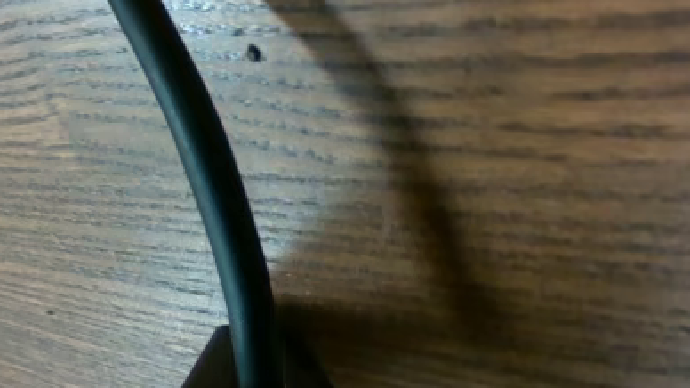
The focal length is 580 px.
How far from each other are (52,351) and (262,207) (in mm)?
76

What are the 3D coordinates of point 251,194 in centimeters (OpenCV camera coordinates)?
(-1.4, 0.0, 8.8)

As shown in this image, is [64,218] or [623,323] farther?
[64,218]

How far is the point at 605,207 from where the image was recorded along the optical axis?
0.070 metres

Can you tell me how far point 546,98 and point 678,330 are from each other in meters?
0.031

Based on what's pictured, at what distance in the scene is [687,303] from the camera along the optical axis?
0.237 ft

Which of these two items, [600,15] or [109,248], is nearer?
[600,15]

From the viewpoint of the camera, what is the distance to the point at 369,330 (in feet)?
0.296

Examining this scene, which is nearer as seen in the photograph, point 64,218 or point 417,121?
point 417,121

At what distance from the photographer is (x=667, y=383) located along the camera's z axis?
0.077 m

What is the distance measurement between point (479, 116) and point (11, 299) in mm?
113

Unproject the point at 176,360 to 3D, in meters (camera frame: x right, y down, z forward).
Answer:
(-0.033, 0.032, 0.112)

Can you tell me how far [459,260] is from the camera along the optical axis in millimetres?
80

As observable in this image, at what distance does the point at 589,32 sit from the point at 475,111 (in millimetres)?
14

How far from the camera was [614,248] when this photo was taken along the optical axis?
72 mm

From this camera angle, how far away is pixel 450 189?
76 millimetres

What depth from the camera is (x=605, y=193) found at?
7.0 cm

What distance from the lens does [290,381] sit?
0.244 feet

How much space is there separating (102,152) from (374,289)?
0.052 meters

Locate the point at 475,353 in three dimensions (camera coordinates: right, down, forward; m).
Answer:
(0.018, 0.022, 0.085)
